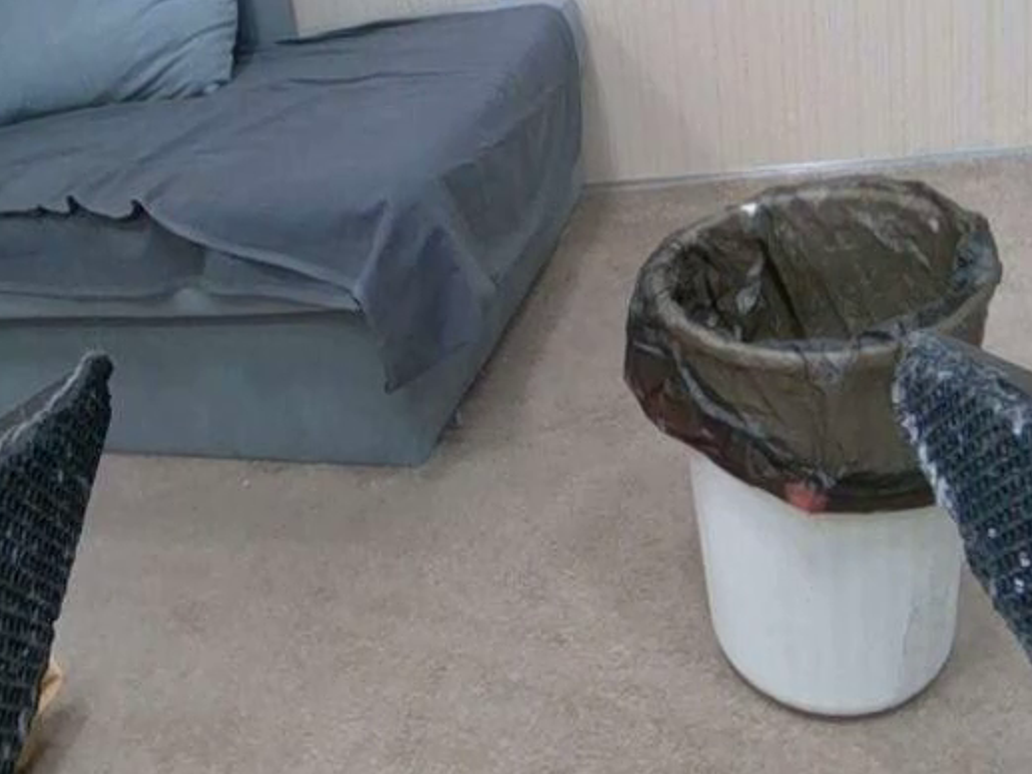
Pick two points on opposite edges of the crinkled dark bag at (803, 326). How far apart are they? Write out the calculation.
Real span ~ 25.2 cm
Opposite edges: (752, 484), (851, 178)
Span in pixels = sqrt((851 - 752)**2 + (484 - 178)**2) = 322 px
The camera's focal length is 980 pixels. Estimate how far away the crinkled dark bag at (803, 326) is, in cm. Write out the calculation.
Distance from the camera = focal length * real span / span in pixels = 980 * 25.2 / 322 = 76.7 cm
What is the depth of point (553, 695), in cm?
83.3
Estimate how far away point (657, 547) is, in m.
0.953
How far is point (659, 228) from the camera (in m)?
1.546
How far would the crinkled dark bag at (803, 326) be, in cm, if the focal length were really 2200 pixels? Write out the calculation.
Distance from the camera = focal length * real span / span in pixels = 2200 * 25.2 / 322 = 172.2 cm
